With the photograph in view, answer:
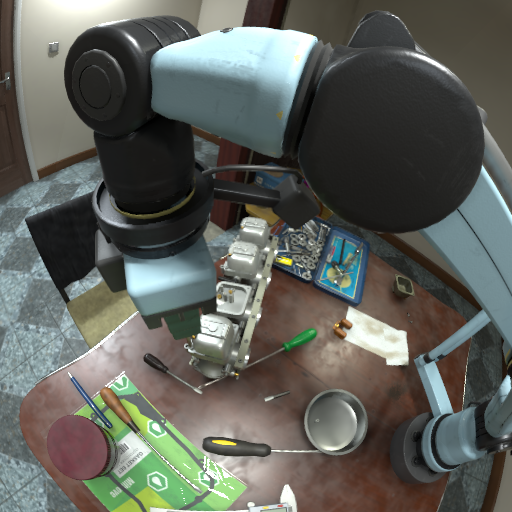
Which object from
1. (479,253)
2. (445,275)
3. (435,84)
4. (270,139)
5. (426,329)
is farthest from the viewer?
(445,275)

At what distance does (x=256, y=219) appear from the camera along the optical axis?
22.14 inches

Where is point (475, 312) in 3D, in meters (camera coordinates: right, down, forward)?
(2.022, 0.520, 1.798)

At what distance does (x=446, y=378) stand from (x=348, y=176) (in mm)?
739

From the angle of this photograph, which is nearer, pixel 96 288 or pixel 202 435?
pixel 202 435

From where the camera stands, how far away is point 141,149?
0.092m

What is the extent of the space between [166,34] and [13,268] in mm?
1895

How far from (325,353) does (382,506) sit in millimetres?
361

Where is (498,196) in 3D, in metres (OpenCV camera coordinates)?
(0.110, -0.027, 0.082)

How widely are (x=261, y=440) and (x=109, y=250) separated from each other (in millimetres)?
406

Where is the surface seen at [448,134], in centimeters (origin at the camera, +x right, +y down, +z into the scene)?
(4.9, -3.1, 4.9)

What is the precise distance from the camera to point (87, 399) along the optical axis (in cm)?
34.0

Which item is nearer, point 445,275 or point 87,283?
point 87,283

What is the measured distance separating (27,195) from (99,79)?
8.393 feet

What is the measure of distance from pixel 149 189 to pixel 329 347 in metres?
0.528

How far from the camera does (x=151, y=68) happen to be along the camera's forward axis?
0.063 metres

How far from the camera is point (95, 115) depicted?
0.077 metres

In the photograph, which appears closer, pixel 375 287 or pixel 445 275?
pixel 375 287

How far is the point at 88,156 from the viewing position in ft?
7.148

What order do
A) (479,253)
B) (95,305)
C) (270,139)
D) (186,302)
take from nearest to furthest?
1. (270,139)
2. (479,253)
3. (186,302)
4. (95,305)

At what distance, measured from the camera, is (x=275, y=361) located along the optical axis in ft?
1.612

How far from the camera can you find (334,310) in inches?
24.05

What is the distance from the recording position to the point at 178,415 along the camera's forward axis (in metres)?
0.379
